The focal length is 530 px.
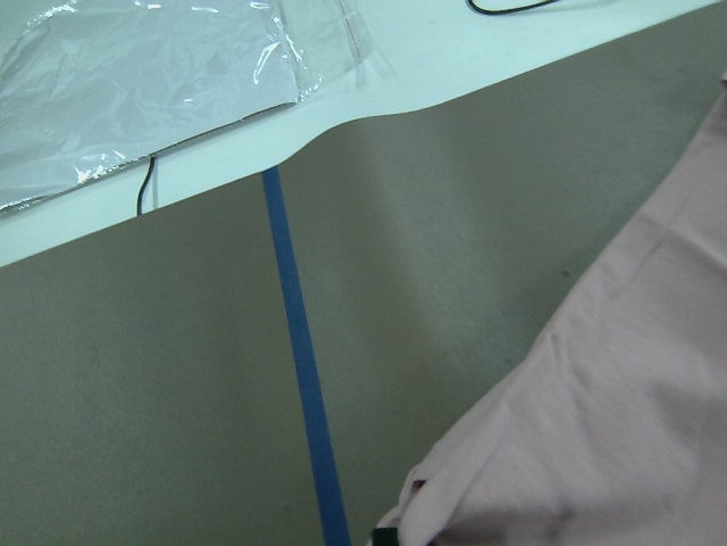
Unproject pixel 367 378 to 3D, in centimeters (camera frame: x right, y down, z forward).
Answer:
(0.1, 4.4, 22.8)

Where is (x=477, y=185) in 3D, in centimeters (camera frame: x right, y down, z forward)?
(5.5, -4.4, 25.8)

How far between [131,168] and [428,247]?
1.160 ft

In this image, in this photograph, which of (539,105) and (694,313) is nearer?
(694,313)

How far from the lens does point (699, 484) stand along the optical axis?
178 millimetres

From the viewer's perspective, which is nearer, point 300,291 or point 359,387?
point 359,387

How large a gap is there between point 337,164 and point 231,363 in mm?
118

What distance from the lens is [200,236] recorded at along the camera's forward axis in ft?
0.95

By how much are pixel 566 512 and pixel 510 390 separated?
43 millimetres

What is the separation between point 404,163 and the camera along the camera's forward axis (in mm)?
275

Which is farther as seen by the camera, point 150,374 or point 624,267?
point 150,374

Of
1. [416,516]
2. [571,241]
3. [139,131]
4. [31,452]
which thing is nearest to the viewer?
[416,516]

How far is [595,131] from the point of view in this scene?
10.03 inches

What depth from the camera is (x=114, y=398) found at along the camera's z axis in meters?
0.26

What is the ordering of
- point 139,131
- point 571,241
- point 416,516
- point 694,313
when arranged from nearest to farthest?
point 416,516 → point 694,313 → point 571,241 → point 139,131

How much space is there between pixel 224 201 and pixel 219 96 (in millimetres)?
245

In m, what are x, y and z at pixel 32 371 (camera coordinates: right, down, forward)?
(-0.175, 0.050, 0.278)

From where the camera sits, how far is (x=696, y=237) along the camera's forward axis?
21.7 centimetres

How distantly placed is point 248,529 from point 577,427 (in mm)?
134

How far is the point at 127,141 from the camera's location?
0.50 m

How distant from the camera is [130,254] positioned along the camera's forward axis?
29.7 cm

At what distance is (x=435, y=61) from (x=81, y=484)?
1.307ft

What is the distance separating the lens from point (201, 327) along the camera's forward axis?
26.3cm
